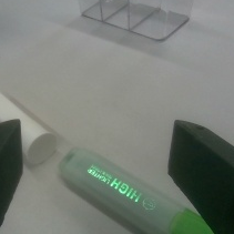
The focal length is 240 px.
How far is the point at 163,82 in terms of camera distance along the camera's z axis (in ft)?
0.76

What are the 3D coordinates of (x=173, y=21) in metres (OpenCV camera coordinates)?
(0.058, -0.100, 0.266)

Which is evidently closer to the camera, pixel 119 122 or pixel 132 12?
pixel 119 122

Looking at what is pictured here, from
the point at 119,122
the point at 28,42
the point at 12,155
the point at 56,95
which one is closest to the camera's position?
the point at 12,155

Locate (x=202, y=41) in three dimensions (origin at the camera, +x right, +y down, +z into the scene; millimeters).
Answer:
(85, -77, 266)

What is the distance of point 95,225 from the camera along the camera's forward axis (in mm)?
151

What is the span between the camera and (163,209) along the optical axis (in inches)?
5.62

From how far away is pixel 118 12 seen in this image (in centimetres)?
27.9

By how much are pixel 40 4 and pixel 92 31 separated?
0.409 feet

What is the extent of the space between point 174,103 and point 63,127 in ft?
0.31

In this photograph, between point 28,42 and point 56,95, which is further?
point 28,42

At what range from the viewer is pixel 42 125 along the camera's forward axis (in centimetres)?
20.4

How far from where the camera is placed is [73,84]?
235 mm

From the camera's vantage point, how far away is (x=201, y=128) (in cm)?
9.7

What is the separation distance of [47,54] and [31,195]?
169 millimetres

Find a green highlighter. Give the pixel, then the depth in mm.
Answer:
(128,194), 148 mm

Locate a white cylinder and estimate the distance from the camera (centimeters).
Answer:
(31, 134), 16.6 centimeters

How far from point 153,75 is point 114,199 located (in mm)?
130

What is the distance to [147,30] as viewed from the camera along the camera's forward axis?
270 millimetres
